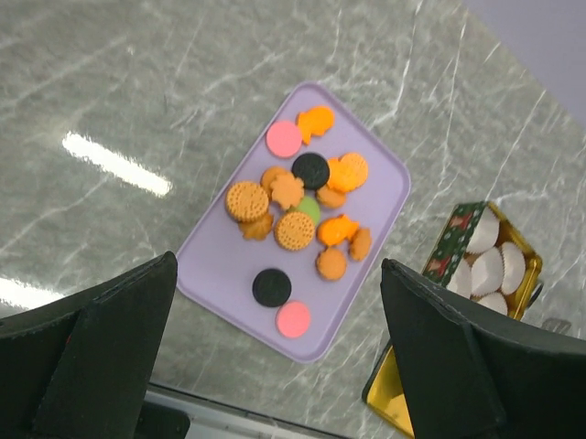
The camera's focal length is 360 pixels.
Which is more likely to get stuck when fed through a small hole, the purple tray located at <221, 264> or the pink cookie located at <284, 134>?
the purple tray

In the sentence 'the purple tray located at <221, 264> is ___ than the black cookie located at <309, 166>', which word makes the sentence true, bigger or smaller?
bigger

